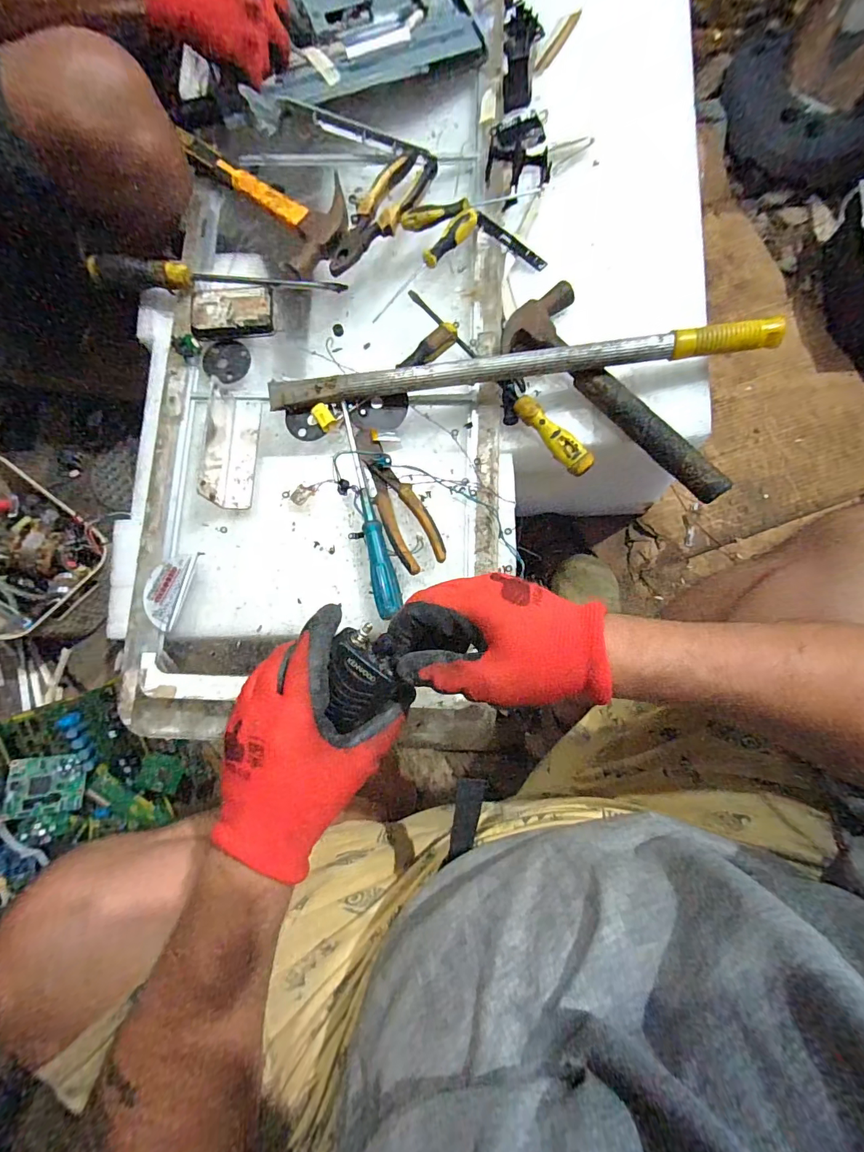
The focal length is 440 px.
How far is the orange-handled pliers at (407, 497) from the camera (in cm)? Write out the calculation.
Edge pixels: (356, 432), (420, 572)
Physical span parallel to the image plane ≈ 17.0 cm
Span in the image = √((420 - 356)² + (572 - 432)²) = 154 px
Depth = focal length × physical span / span in the image = 440 × 17.0 / 154 = 48.6 cm
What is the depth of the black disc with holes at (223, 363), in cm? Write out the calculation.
Edge pixels: (201, 362), (251, 362)
Physical span parallel to the image plane ≈ 6.0 cm
Span in the image = 251 - 201 = 50 px
Depth = focal length × physical span / span in the image = 440 × 6.0 / 50 = 52.8 cm
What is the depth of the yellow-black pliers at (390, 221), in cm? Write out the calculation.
Edge pixels: (435, 158), (329, 268)
Physical span parallel to the image plane ≈ 18.8 cm
Span in the image = √((435 - 329)² + (268 - 158)²) = 153 px
Depth = focal length × physical span / span in the image = 440 × 18.8 / 153 = 54.1 cm
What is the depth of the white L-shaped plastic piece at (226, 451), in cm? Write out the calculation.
Edge pixels: (235, 397), (223, 509)
Physical span parallel to the image plane ≈ 12.5 cm
Span in the image = √((235 - 223)² + (509 - 397)²) = 113 px
Depth = focal length × physical span / span in the image = 440 × 12.5 / 113 = 48.7 cm
